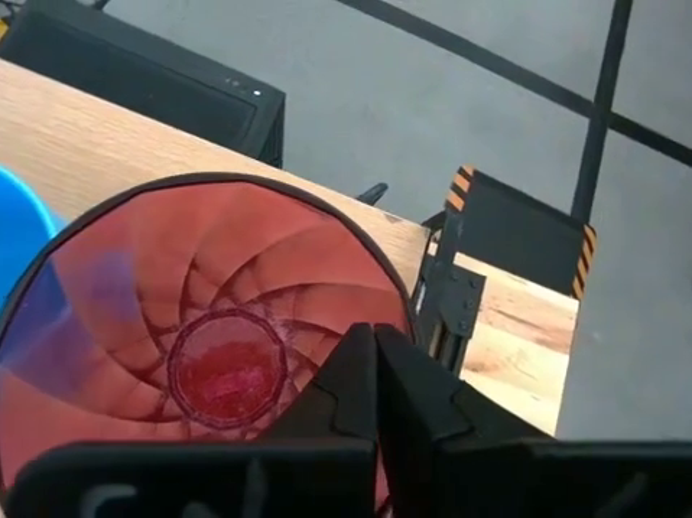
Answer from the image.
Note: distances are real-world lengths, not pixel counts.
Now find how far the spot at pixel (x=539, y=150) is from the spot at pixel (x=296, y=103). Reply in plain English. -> Roughly 0.82 m in a straight line.
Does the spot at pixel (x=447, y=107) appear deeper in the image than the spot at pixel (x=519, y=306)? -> Yes.
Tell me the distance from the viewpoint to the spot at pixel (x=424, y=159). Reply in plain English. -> It's 1.47 m away.
